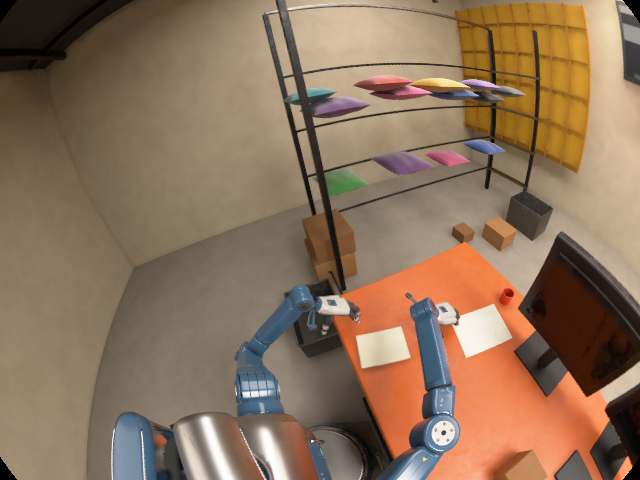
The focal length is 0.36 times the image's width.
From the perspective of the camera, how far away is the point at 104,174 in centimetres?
251.7

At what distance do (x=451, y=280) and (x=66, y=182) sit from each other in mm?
4902

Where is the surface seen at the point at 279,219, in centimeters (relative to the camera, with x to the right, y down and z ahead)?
(-65.6, -33.2, 372.7)

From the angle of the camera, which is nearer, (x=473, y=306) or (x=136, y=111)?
(x=473, y=306)

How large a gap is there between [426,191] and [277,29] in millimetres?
3431

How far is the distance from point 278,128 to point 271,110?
0.977ft

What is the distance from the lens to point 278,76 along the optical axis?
1.719 m

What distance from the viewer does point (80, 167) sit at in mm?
2249

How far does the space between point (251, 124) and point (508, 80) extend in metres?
4.330

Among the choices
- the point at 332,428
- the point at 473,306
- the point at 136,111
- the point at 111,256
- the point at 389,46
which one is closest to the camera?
the point at 473,306

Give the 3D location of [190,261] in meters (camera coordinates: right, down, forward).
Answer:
(-2.061, 0.342, 3.308)

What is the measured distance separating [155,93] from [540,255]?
554.2 cm

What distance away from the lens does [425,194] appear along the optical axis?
3.497m

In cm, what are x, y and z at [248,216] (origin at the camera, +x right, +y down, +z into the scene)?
(-120.3, -39.5, 378.3)

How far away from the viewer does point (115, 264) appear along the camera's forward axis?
299.8cm

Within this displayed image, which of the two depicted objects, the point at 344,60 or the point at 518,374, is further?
the point at 344,60

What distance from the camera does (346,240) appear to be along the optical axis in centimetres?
218.0

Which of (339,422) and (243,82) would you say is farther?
(243,82)

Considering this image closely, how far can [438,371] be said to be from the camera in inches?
20.91

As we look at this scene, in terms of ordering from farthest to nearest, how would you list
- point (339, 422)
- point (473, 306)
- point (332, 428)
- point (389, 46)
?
point (389, 46)
point (339, 422)
point (332, 428)
point (473, 306)

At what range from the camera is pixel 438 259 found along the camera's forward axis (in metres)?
1.282

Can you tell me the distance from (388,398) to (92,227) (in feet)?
14.875

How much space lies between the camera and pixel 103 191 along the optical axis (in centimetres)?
264.2
